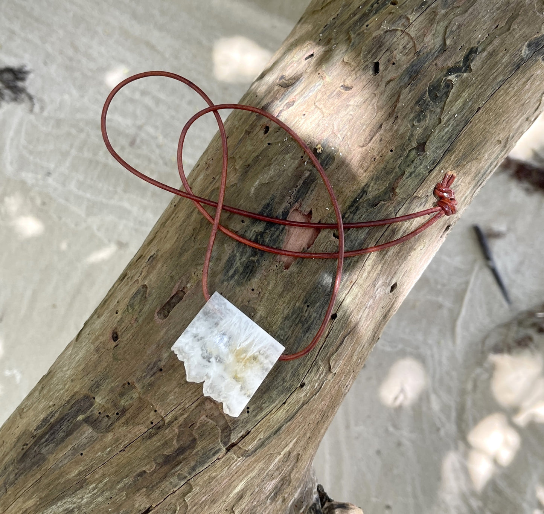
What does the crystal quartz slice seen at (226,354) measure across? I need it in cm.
3.5 centimetres
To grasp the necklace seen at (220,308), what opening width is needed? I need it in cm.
11.5 centimetres
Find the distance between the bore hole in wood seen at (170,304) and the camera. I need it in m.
0.259 metres
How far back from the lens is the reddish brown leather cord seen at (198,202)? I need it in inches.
10.2 inches
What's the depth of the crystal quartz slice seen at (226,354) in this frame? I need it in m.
0.248 metres
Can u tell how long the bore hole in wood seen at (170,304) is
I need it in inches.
0.6 inches
